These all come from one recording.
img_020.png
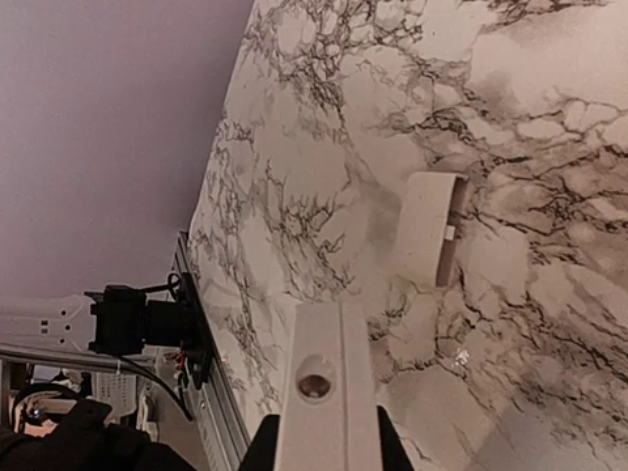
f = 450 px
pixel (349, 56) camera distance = 32 centimeters
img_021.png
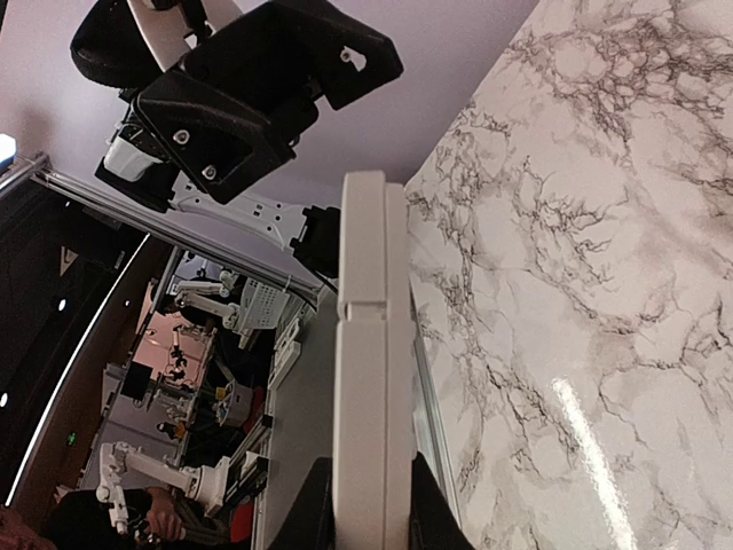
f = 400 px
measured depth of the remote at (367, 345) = 8 centimeters
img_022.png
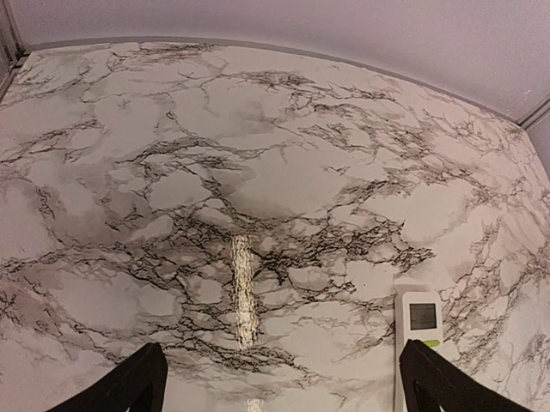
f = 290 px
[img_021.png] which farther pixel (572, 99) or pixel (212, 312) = pixel (212, 312)
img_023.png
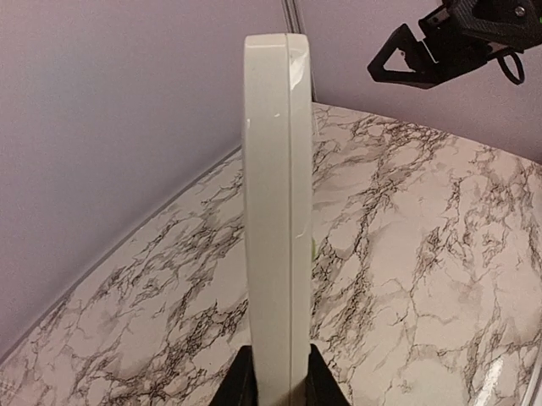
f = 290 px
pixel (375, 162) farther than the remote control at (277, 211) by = 48 centimeters
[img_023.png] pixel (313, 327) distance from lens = 34 centimeters
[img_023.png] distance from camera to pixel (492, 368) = 24 centimeters
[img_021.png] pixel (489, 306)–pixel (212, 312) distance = 125 centimeters
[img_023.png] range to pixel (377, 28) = 57 centimeters
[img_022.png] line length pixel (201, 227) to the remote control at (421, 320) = 23 centimeters
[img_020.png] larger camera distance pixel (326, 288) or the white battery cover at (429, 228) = pixel (326, 288)
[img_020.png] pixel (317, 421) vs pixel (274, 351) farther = pixel (274, 351)
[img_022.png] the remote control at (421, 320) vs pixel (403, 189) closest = the remote control at (421, 320)
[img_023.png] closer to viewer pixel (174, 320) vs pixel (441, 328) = pixel (441, 328)
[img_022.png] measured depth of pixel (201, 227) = 25 centimeters
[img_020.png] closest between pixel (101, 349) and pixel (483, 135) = pixel (483, 135)
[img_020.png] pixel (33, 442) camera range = 16 centimeters
